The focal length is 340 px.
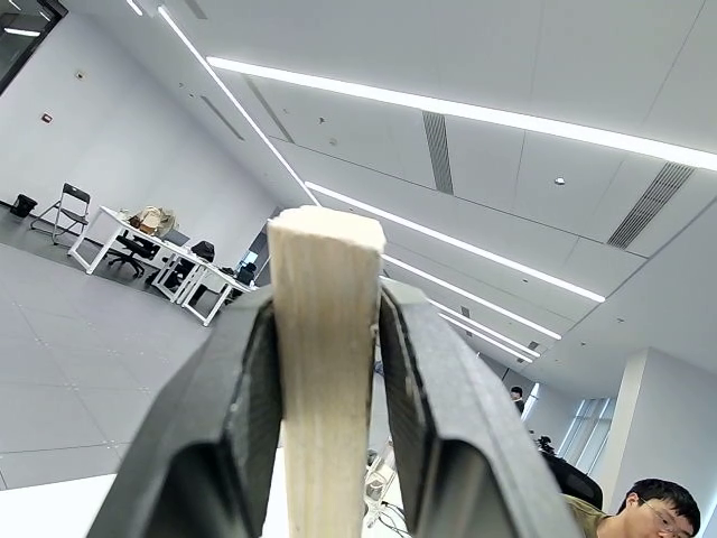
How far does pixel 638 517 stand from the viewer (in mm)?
981

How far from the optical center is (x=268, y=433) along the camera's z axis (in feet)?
0.244

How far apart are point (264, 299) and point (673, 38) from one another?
6.904ft

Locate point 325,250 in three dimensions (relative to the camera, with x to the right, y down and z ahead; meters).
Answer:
(-0.006, -0.006, 0.071)

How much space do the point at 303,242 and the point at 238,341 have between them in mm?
24

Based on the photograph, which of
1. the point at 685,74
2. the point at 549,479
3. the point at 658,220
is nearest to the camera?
the point at 549,479

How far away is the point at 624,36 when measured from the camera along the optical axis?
56.92 inches

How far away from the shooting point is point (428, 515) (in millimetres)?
63

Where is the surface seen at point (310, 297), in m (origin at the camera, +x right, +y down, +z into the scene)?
(-0.009, 0.004, 0.074)

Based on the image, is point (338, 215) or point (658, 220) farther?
point (658, 220)

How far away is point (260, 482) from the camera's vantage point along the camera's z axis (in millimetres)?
68

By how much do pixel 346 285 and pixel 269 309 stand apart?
0.019 metres

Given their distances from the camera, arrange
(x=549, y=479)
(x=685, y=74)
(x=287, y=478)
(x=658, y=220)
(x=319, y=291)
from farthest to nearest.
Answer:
(x=658, y=220) → (x=685, y=74) → (x=287, y=478) → (x=319, y=291) → (x=549, y=479)

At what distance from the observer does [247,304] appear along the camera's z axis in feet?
0.254

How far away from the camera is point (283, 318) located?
0.251 ft

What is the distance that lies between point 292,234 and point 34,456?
1.747m

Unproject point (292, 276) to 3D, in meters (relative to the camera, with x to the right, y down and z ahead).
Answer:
(-0.013, -0.001, 0.073)

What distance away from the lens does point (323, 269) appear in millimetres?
72

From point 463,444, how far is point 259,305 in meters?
0.050

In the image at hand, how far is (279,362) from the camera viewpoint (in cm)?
8.2

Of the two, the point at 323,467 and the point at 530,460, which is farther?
the point at 323,467
